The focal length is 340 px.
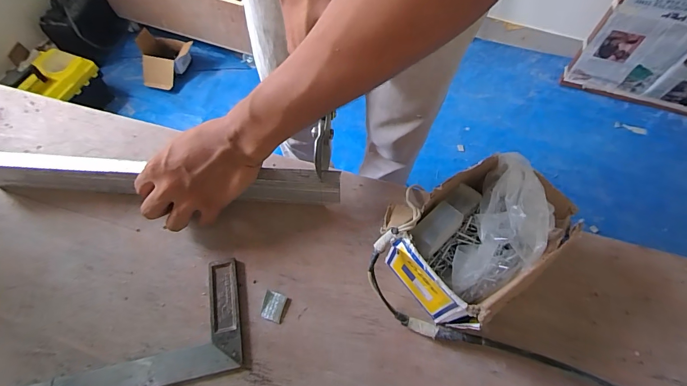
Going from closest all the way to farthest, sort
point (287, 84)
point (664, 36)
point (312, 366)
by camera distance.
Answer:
point (287, 84) < point (312, 366) < point (664, 36)

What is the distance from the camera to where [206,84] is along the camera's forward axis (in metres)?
1.44

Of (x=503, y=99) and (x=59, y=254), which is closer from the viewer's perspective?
(x=59, y=254)

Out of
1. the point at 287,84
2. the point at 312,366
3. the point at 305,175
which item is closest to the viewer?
the point at 287,84

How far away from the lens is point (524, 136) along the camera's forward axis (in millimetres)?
1329

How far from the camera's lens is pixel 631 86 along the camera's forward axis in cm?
134.8

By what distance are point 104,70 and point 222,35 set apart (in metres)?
0.52

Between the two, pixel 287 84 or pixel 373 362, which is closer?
pixel 287 84

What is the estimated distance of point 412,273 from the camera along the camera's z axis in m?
0.31

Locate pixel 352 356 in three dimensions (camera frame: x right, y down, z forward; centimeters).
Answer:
(0.8, 15.1, 31.7)

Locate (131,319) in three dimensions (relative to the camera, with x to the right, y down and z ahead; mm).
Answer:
(-205, 123, 333)

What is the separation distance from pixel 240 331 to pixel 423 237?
192mm

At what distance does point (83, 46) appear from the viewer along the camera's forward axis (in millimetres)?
1350

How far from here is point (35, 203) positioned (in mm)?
396

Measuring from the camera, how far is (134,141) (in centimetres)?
43.4

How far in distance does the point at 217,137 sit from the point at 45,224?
9.39 inches

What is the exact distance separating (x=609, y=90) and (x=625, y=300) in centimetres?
143.7

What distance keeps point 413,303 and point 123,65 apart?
1.69 meters

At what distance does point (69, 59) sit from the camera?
1291 millimetres

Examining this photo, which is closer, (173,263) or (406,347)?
(406,347)

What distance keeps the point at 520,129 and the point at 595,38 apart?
1.282ft

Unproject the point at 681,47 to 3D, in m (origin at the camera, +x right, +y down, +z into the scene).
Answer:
(1.140, -0.491, 1.159)

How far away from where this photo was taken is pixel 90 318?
1.100ft
